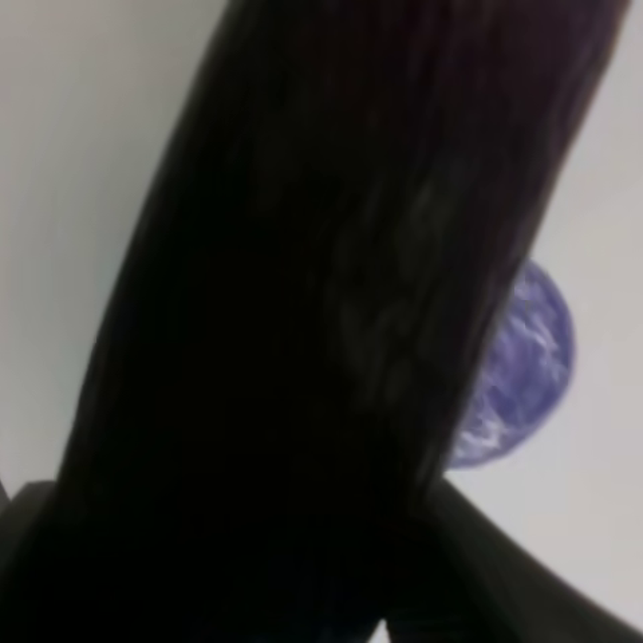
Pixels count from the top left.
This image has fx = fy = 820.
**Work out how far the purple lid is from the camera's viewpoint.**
21.7 cm.

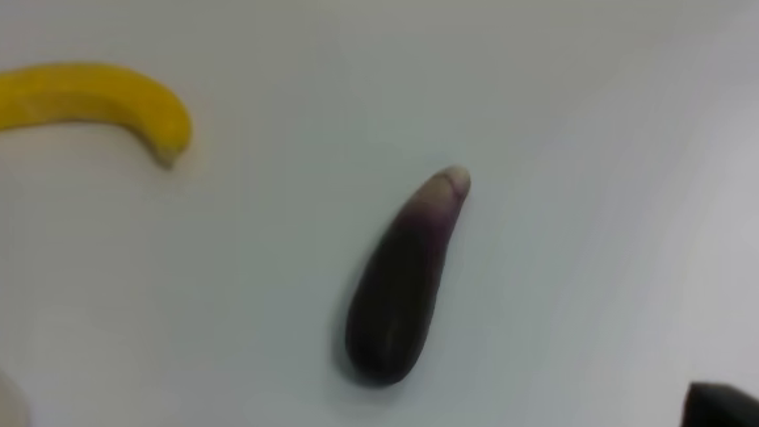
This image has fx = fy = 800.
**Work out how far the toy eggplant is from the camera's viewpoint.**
41.0 cm.

